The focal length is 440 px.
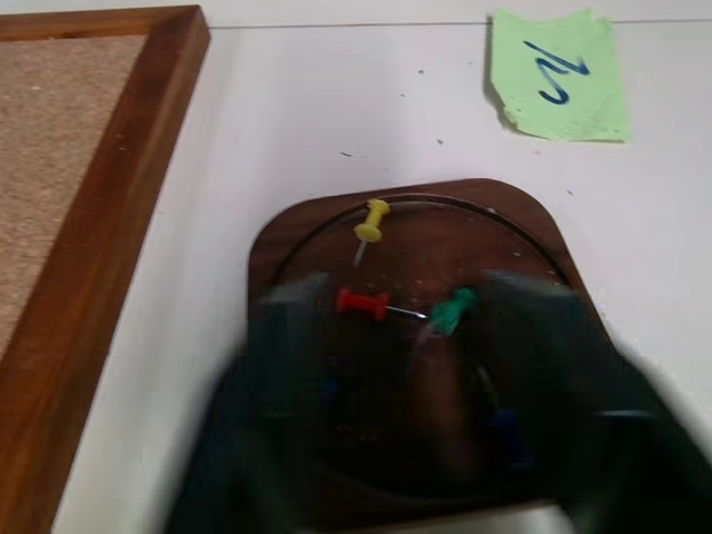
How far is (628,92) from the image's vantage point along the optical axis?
0.188 metres

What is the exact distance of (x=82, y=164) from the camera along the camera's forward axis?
0.159m

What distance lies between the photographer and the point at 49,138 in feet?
0.549

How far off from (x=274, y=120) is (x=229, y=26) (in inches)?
2.92

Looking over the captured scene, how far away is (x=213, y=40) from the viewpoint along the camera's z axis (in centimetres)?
21.0

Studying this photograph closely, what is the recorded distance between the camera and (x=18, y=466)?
0.102m

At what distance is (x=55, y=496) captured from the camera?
0.107m

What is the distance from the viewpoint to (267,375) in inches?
2.49

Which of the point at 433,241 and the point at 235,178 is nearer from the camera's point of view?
the point at 433,241

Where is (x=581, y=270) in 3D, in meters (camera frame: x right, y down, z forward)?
(0.075, 0.001, 0.142)

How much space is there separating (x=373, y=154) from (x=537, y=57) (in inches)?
3.79

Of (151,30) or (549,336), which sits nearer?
(549,336)

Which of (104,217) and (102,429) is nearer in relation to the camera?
(102,429)

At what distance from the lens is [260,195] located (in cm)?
16.1

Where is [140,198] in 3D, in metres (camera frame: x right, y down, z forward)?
(-0.074, -0.024, 0.154)

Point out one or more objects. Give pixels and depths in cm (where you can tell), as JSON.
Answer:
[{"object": "yellow pin", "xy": [371, 219], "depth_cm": 14.1}, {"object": "red pin", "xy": [362, 302], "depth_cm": 12.9}, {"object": "tray", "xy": [407, 334]}, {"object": "blue scribble", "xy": [555, 73], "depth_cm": 19.4}, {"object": "green pin", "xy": [453, 308]}]

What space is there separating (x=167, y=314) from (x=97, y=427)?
36 mm

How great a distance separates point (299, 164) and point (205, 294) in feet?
0.206
